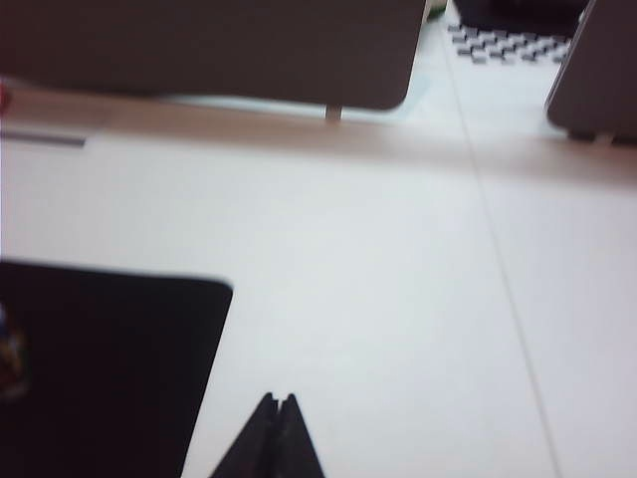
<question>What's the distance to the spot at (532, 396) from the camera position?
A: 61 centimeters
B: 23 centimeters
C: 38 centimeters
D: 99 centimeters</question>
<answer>C</answer>
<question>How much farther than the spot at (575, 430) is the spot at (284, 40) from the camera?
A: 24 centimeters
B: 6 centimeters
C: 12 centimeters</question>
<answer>A</answer>
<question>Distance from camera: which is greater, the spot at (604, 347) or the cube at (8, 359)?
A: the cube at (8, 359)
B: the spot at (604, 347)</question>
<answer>B</answer>
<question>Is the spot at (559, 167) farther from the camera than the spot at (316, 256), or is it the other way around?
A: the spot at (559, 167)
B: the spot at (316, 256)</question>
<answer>A</answer>
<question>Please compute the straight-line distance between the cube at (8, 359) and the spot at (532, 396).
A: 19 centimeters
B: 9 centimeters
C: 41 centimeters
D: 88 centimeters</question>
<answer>C</answer>
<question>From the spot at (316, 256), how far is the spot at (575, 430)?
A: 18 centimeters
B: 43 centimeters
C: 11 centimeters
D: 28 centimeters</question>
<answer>D</answer>
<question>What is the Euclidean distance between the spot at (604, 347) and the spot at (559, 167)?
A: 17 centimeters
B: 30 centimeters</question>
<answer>B</answer>
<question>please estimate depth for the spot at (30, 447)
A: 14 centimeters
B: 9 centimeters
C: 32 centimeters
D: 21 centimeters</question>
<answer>C</answer>
